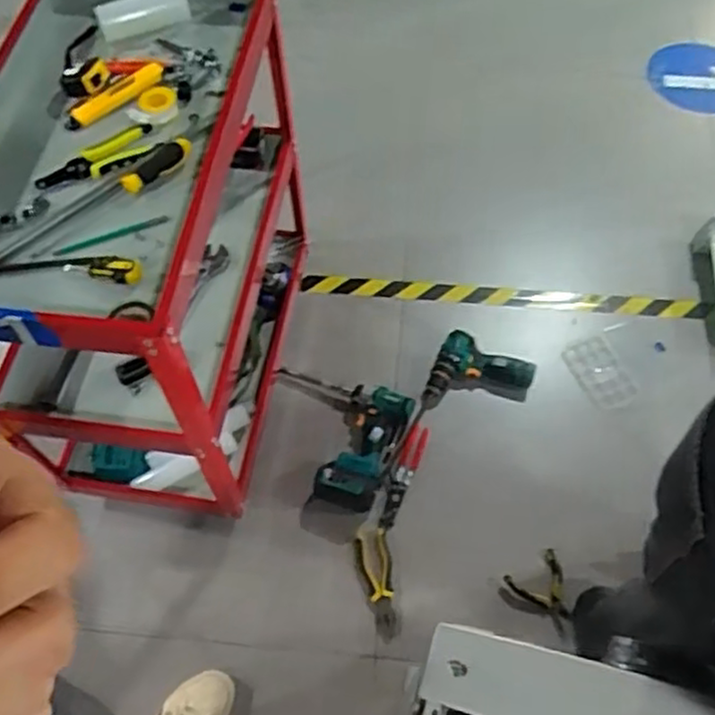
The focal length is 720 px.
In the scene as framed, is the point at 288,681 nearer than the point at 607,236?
Yes

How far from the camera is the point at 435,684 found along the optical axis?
0.489 meters

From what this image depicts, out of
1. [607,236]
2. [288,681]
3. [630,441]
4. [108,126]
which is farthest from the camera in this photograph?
[607,236]

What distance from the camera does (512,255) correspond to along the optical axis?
1.577m

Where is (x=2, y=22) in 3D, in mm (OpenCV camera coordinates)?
(-757, -713, 1526)

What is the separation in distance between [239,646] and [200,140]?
87.8cm

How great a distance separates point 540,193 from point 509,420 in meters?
0.520

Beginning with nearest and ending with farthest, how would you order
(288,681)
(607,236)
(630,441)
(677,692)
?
(677,692) → (288,681) → (630,441) → (607,236)

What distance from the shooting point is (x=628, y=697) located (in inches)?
18.97

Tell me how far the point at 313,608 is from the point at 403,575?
0.176m

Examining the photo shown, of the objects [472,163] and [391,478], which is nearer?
[391,478]

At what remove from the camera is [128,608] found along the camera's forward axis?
1.290m

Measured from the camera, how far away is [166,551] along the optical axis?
1.333 m

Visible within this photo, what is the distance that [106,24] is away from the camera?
93.7cm

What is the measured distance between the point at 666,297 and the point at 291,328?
2.616 feet

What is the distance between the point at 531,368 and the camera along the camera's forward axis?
145.9 centimetres

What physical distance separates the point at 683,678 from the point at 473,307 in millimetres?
1097

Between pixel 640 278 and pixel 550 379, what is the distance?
306 mm

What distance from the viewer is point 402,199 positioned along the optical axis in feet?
5.324

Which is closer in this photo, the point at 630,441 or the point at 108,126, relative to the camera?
the point at 108,126

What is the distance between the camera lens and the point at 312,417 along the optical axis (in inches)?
56.99

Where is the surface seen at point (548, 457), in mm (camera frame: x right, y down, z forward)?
(378, 197, 1413)

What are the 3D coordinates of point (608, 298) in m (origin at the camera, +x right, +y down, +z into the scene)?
(0.542, -0.126, 1.542)
